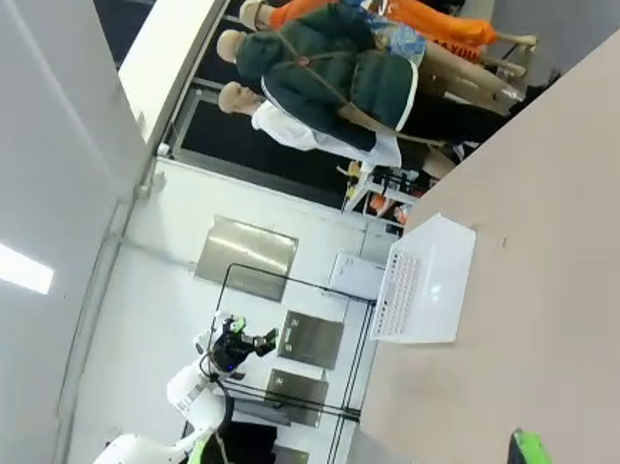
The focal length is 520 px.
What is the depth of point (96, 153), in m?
2.974
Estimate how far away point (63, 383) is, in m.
3.382
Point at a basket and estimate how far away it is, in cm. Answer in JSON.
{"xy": [405, 293], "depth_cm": 99.6}
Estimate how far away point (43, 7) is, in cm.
172.7
